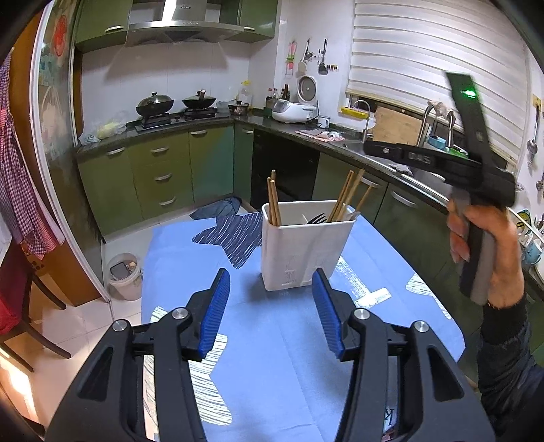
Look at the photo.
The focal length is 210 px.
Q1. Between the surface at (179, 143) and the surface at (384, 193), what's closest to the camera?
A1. The surface at (384, 193).

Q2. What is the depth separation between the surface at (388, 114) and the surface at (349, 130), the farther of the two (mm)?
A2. About 228 millimeters.

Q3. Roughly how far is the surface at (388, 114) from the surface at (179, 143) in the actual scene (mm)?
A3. About 1480 millimeters.

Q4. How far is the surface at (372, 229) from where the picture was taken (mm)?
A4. About 558 millimeters.

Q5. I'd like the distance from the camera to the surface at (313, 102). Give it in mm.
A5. About 1429 millimeters.

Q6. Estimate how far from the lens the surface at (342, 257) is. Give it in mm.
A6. About 461 millimeters.

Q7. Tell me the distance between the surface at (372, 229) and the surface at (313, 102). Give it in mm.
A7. About 1304 millimeters.

